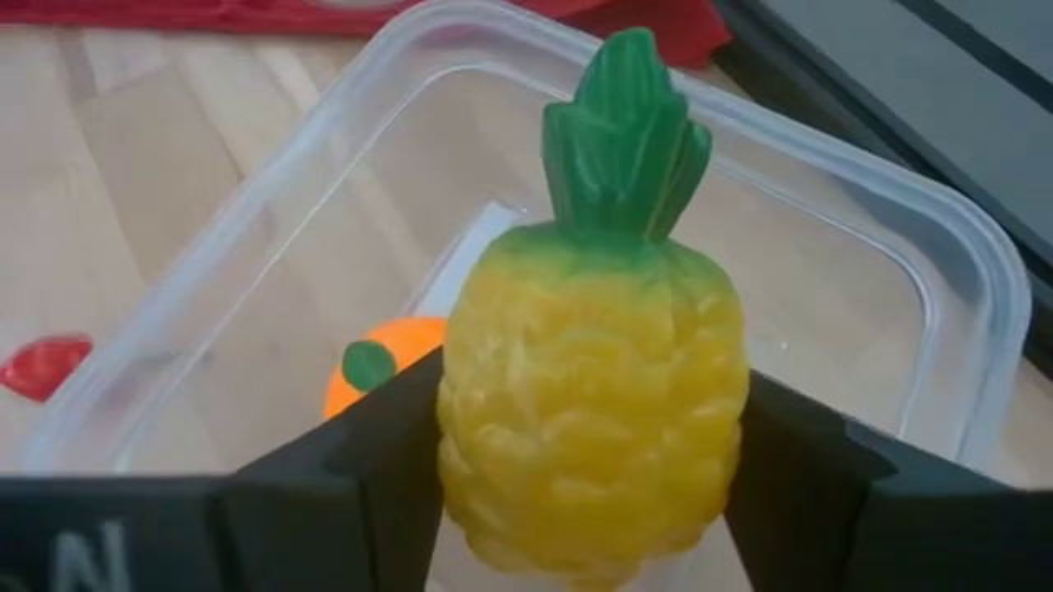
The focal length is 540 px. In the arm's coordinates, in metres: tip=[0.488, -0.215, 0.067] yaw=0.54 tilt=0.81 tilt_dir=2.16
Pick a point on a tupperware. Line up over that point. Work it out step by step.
Tupperware: pixel (922, 247)
Going straight down, the gripper lands at: (577, 382)
Gap right in the image ≈ 0.085 m
Gap up in the image ≈ 0.035 m
Image right, in the arm's axes = (cos(yaw), sin(yaw)) = (cos(0.54), sin(0.54)) = (0.858, 0.514)
Image up, in the arm's axes = (-sin(yaw), cos(yaw)) = (-0.514, 0.858)
Move = gap right × image right + gap up × image up = 0.085 × (0.858, 0.514) + 0.035 × (-0.514, 0.858) = (0.055, 0.074) m
Target = tip + move = (0.488, -0.215) + (0.055, 0.074) = (0.543, -0.141) m
Distance to move = √(0.055² + 0.074²) = 0.092 m
Lined up already (within 0.02 m)? 0.092 ≥ 0.02, so no
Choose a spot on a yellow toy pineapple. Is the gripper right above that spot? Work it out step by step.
Yellow toy pineapple: pixel (593, 411)
Going straight down, the gripper lands at: (577, 382)
Gap right in the image ≈ -0.001 m
Gap up in the image ≈ -0.015 m
Image right, in the arm's axes = (cos(yaw), sin(yaw)) = (cos(0.54), sin(0.54)) = (0.858, 0.514)
Image up, in the arm's axes = (-sin(yaw), cos(yaw)) = (-0.514, 0.858)
Move = gap right × image right + gap up × image up = -0.001 × (0.858, 0.514) + (-0.015) × (-0.514, 0.858) = (0.007, -0.013) m
Target = tip + move = (0.488, -0.215) + (0.007, -0.013) = (0.495, -0.228) m
Distance to move = √(0.007² + (-0.013)²) = 0.015 m
Lined up (within 0.02 m)? 0.015 < 0.02, so yes
